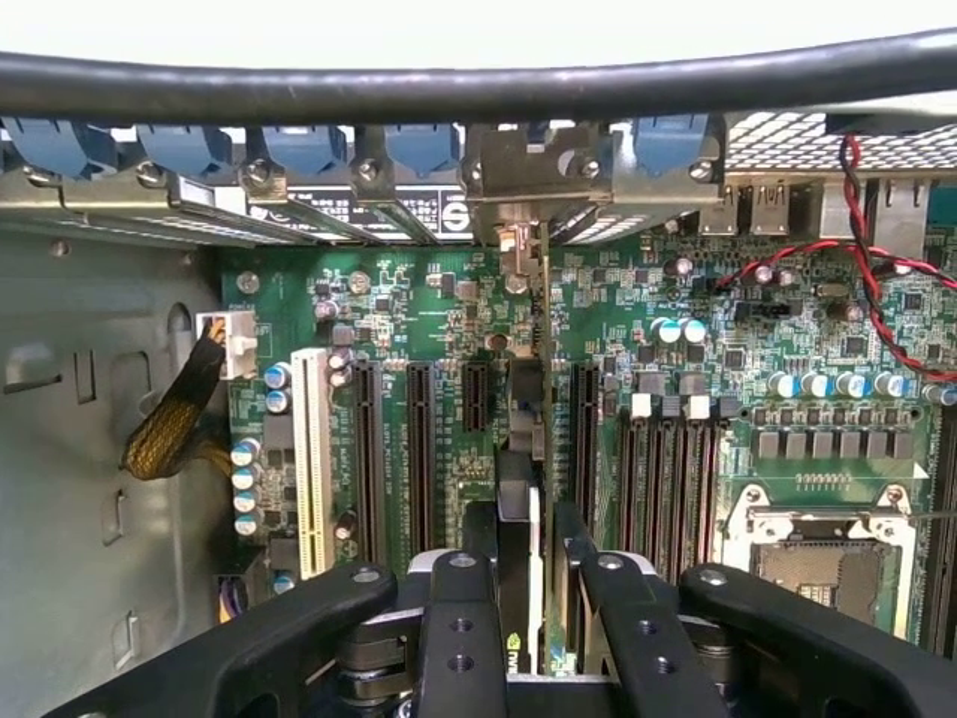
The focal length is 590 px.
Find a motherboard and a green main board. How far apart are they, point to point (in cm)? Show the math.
Motherboard: pixel (739, 425), depth ≈ 22.5 cm
Green main board: pixel (609, 290), depth ≈ 21.9 cm
Gap in the image plane ≈ 7.2 cm
Depth gap = 22.5 - 21.9 = 0.6 cm
Total distance = √(gap in the image plane² + depth gap²) = √(7.2² + 0.6²) = 7.2 cm
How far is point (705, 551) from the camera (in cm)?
22.8
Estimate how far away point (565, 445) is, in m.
0.23
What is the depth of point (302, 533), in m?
0.22
